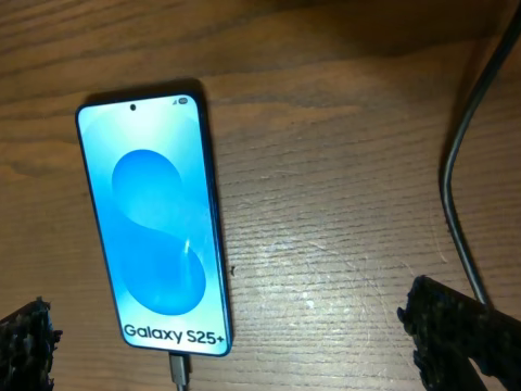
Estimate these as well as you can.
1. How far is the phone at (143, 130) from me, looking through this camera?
18.4 centimeters.
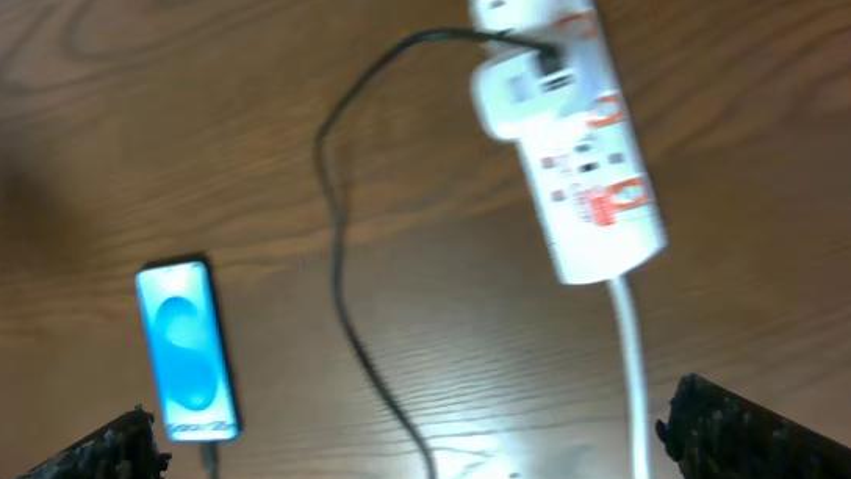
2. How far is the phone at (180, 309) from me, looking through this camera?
43.2 centimeters.
